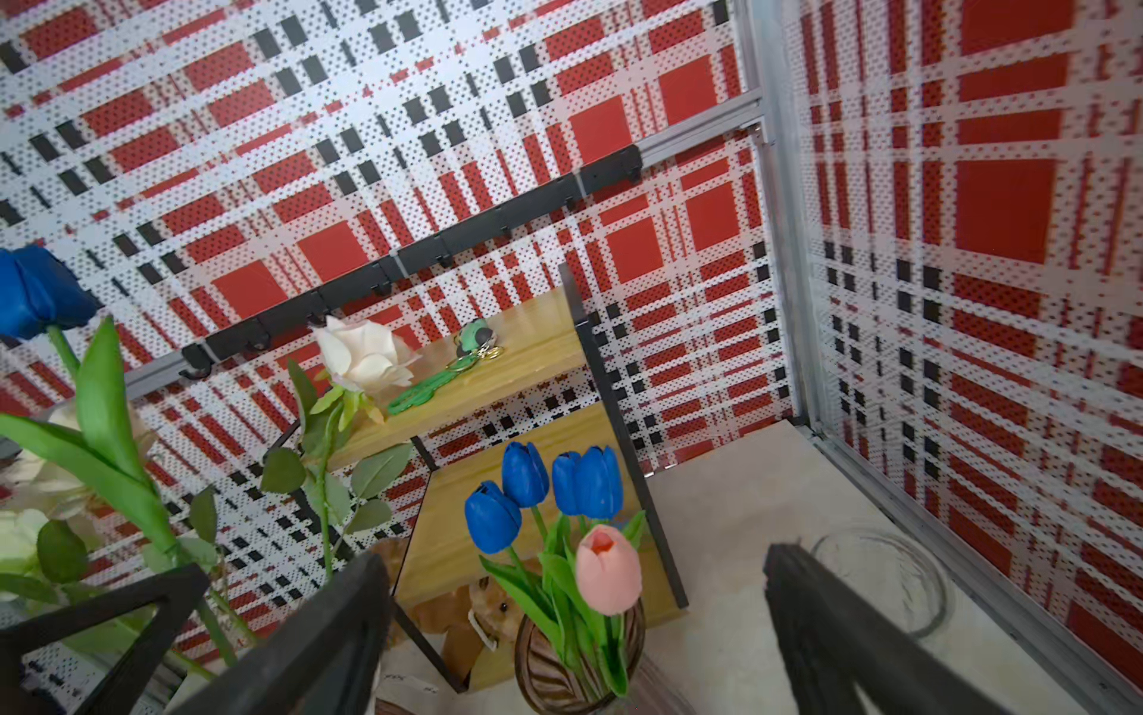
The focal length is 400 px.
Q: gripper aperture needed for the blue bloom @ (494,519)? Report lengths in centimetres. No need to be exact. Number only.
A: 4
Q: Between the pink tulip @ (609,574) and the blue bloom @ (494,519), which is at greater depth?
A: blue bloom
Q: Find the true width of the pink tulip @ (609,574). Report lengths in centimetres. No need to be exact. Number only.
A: 3
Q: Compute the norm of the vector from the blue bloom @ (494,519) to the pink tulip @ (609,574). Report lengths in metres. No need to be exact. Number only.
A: 0.10
